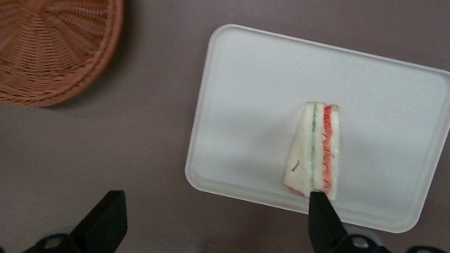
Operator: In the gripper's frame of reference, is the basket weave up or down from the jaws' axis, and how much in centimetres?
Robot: up 13.8 centimeters
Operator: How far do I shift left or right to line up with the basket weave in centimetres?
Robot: left 26.3 centimeters
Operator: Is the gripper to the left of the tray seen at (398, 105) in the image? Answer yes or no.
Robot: yes
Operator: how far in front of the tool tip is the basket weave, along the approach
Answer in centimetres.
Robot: around 31.9 centimeters
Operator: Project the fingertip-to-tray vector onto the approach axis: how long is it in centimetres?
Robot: around 30.5 centimeters
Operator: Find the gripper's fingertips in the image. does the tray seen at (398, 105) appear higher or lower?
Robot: higher
